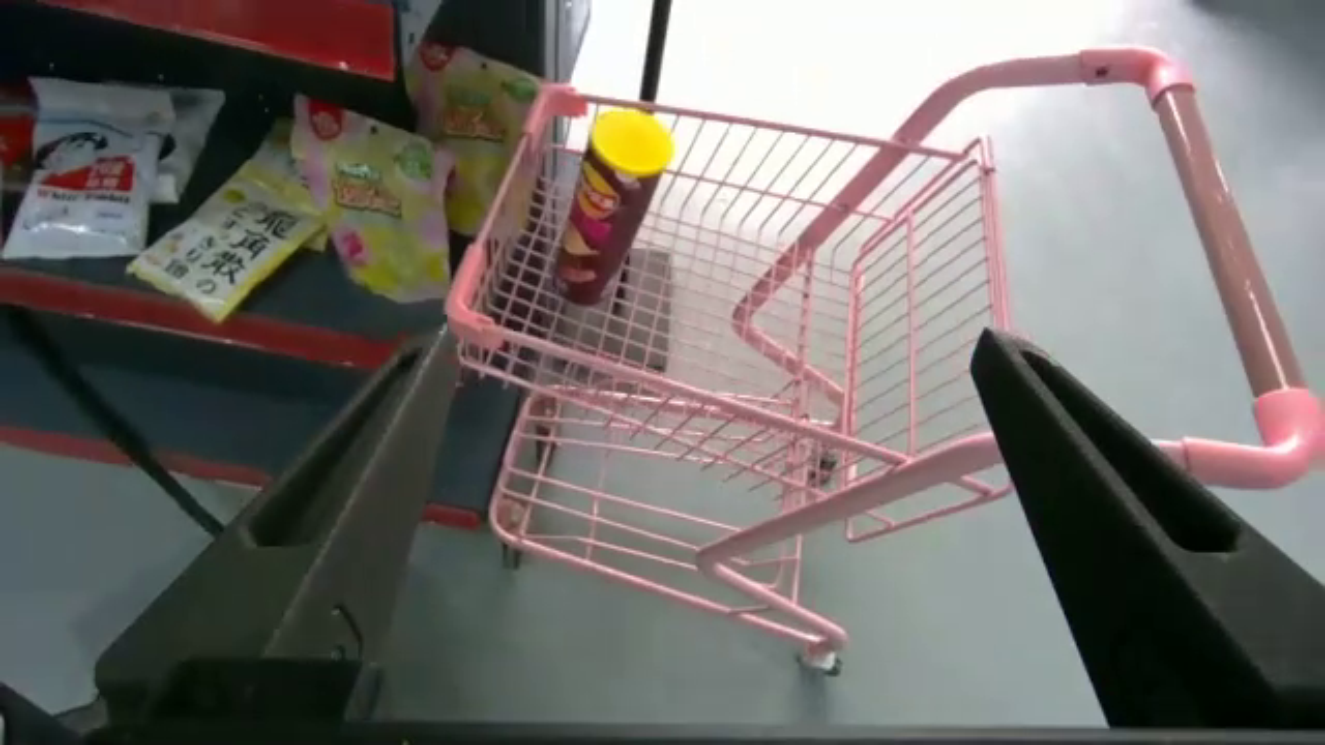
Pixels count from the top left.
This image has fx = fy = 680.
Q1. If an editor dragged the two together until they overlapped, respecting occlusion by depth, which of the yellow lid or the pink cart would get covered?
A1. the pink cart

Q2. If the screen darkens row by row starting at the bottom, which of the pink cart or the yellow lid goes dark first?
A2. the pink cart

Q3. Suppose one were moved onto the camera's line of sight to the other, both keeping their distances. Which of the yellow lid or the pink cart would do the blocking?
A3. the yellow lid

